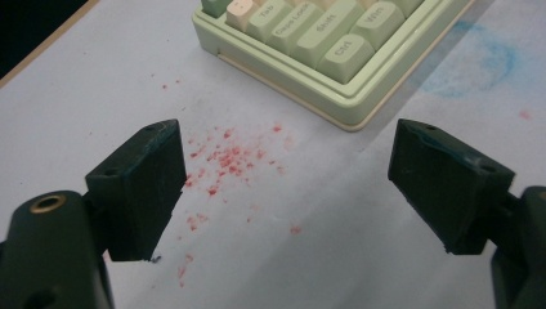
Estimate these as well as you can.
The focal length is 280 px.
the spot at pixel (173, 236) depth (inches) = 5.9
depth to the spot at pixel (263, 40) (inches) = 6.2
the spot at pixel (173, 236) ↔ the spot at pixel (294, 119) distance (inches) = 3.6
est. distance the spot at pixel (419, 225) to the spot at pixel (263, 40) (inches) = 4.8
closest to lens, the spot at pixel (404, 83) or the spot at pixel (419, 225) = spot at pixel (419, 225)
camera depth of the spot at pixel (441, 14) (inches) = 5.2
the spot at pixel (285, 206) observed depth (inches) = 5.3
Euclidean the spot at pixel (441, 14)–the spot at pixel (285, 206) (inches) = 4.7
